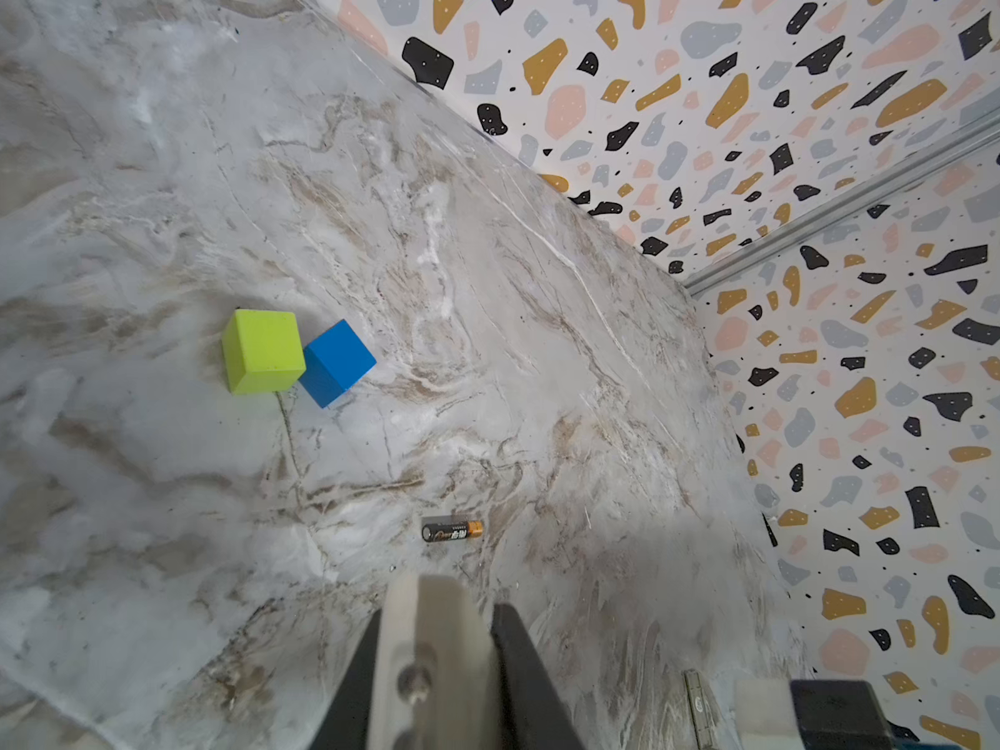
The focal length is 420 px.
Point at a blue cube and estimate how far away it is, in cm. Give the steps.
Location: (340, 360)
Edge pixels: (303, 386), (360, 341)
Apparent size = √((360 - 303)² + (386 - 341)²) = 73 px
Actual size ≈ 4.0 cm
Depth = focal length · actual size / apparent size = 420 · 4.0 / 73 = 23.0 cm
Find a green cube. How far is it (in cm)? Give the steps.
Location: (261, 339)
Edge pixels: (224, 354), (301, 345)
Apparent size = √((301 - 224)² + (354 - 345)²) = 78 px
Actual size ≈ 3.7 cm
Depth = focal length · actual size / apparent size = 420 · 3.7 / 78 = 19.9 cm
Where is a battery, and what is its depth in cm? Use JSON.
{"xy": [436, 529], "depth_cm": 25.7}
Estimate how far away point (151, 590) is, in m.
0.17
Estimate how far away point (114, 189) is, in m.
0.21
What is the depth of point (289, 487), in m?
0.22
